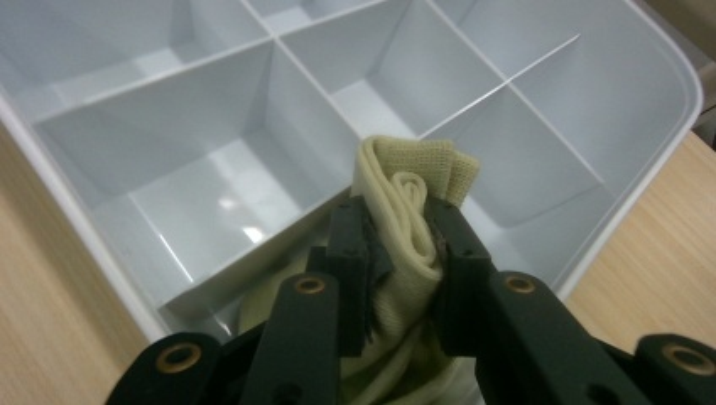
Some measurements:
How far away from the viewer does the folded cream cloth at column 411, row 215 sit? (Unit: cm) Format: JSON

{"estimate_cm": 8.7}

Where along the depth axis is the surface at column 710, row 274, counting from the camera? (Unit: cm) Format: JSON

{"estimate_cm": 22.9}

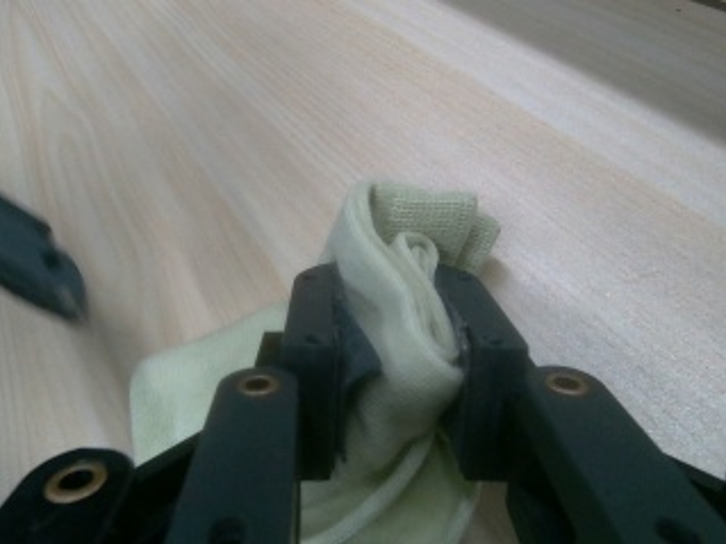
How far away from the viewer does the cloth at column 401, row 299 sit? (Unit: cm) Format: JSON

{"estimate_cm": 8.1}

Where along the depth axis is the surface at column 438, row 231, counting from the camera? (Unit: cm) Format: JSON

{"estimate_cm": 9.7}

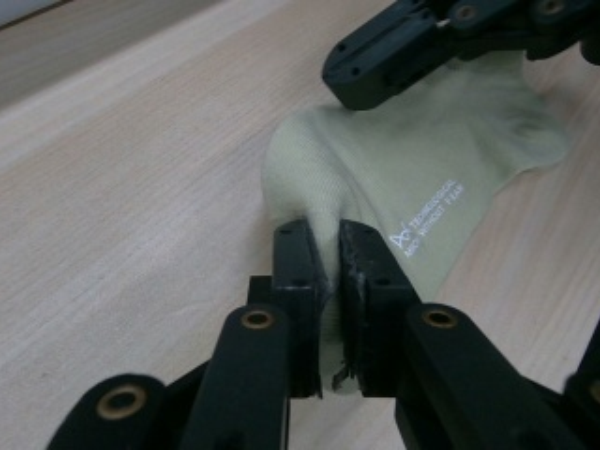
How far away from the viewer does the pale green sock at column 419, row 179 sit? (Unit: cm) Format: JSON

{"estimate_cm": 14.6}

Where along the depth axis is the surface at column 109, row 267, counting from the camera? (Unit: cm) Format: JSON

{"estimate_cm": 12.6}

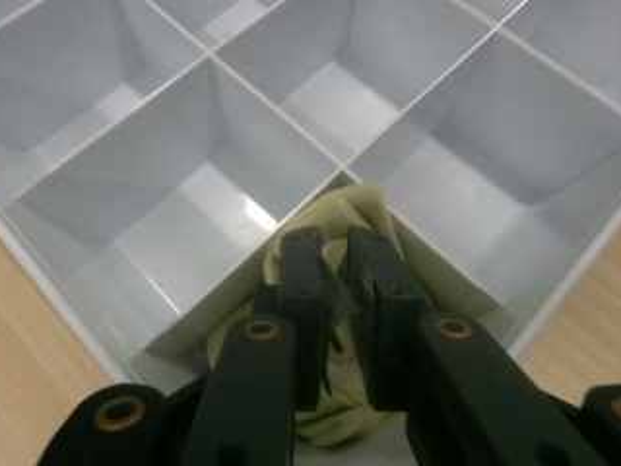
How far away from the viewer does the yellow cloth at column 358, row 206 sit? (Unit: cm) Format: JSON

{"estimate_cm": 10.0}

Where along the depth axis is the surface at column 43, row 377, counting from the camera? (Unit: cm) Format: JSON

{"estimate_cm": 15.7}

